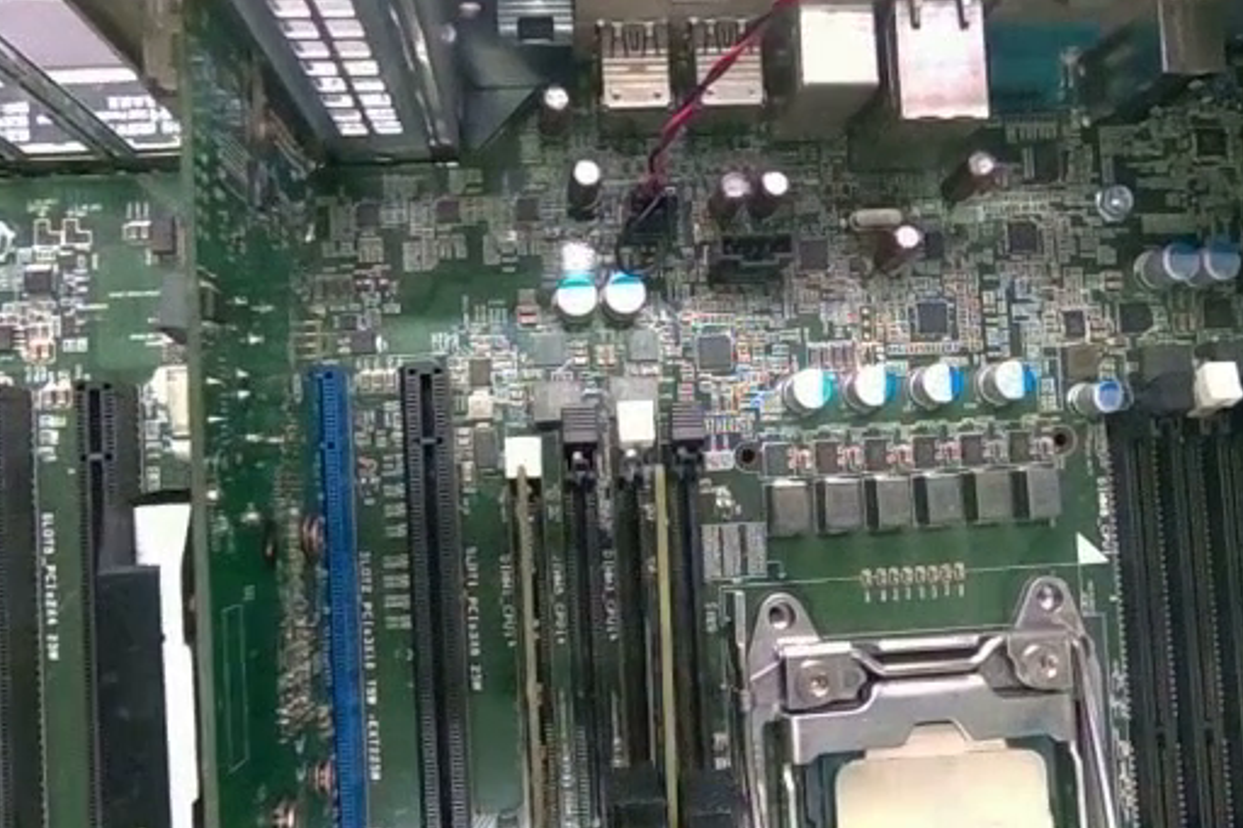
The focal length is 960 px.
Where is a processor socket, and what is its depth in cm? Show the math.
Position in the image: (940, 783)
Edges: (749, 778), (1110, 761)
Size in the image = sqrt((1110 - 749)^2 + (778 - 761)^2) = 361 px
Real size: about 7.3 cm
Distance from the camera = focal length * real size / size in the image = 960 * 7.3 / 361 = 19.4 cm
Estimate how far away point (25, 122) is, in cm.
16.8
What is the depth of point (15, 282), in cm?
18.6
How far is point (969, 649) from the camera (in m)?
0.190
